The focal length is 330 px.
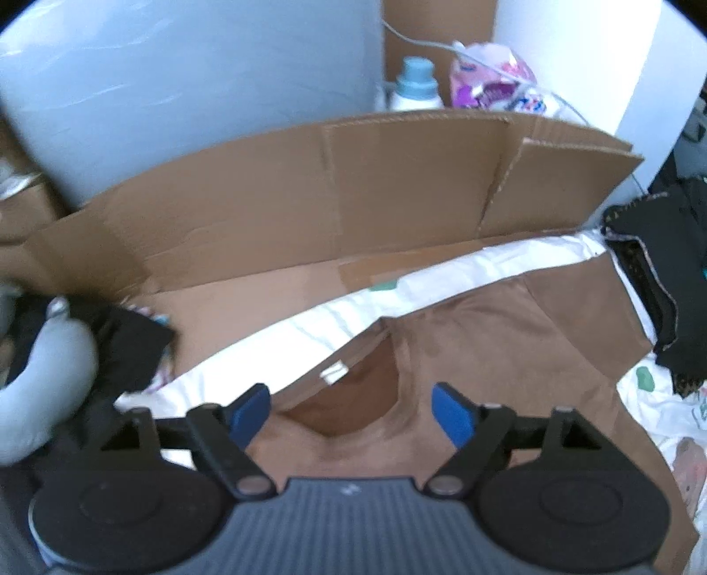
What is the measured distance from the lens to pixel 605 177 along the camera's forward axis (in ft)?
1.169

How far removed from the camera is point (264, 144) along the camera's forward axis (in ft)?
0.949

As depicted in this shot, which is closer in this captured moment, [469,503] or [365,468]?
[469,503]

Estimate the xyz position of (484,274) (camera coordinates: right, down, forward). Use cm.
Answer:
(17.5, -3.9, 42.1)

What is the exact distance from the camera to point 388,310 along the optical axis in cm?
40.2

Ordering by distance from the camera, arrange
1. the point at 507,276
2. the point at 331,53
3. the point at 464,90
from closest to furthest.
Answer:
the point at 331,53
the point at 464,90
the point at 507,276

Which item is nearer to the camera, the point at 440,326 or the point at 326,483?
the point at 326,483

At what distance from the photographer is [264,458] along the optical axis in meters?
0.322

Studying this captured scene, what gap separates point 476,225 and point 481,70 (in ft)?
0.743

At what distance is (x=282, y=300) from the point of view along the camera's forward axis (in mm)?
447

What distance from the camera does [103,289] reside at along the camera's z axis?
39.8cm

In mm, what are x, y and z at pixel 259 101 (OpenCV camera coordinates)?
(-92, -197, 271)

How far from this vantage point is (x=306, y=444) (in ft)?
1.087

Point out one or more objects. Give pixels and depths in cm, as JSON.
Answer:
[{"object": "white label", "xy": [334, 372], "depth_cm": 36.6}, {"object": "flattened cardboard sheet", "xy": [309, 190], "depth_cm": 35.6}, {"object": "brown T-shirt", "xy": [499, 341], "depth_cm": 37.5}, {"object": "pink package", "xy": [495, 80], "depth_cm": 31.1}, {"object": "detergent bottle", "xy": [416, 84], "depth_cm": 32.2}, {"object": "white patterned sheet", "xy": [309, 319], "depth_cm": 39.9}]

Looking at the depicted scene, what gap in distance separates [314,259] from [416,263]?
14.3cm

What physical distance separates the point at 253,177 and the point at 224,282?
19.6 centimetres

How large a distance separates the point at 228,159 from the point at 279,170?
5.6cm

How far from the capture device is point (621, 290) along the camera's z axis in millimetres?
387
